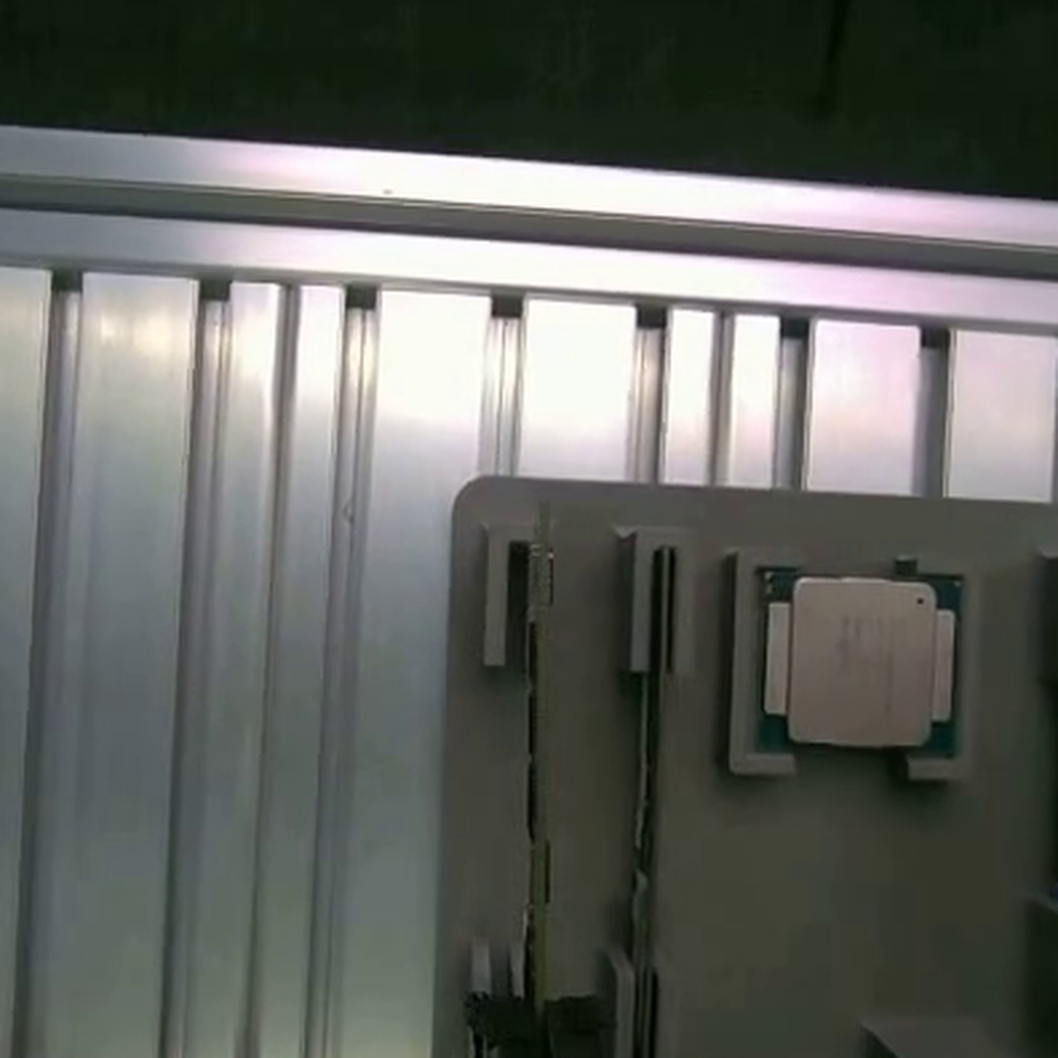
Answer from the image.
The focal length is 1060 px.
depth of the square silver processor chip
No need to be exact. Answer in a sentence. Measured from the camera, the square silver processor chip is 269 mm away.
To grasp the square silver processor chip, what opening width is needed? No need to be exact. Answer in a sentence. Side to side, the width of the square silver processor chip is about 37 mm.
